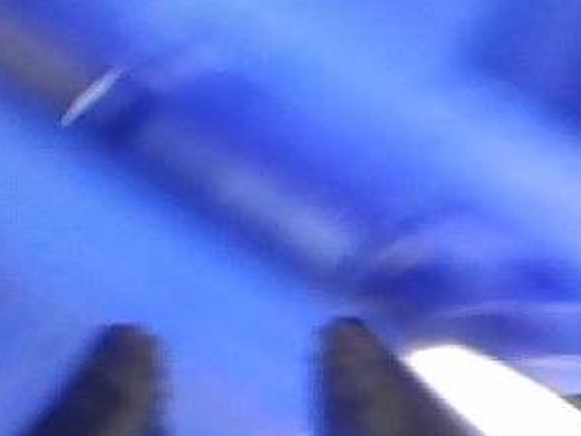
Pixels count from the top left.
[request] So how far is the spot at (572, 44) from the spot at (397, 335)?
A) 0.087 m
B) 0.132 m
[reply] B)
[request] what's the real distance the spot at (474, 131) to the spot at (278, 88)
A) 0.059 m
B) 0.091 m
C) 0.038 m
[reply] C)
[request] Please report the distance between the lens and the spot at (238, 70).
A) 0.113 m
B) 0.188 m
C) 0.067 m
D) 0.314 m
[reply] B)
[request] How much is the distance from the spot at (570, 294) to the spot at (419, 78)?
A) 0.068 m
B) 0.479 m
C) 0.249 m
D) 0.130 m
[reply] A)
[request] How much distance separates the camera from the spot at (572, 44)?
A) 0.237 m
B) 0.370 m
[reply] B)
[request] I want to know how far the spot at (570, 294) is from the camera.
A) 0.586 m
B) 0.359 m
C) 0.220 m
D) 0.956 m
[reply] C)
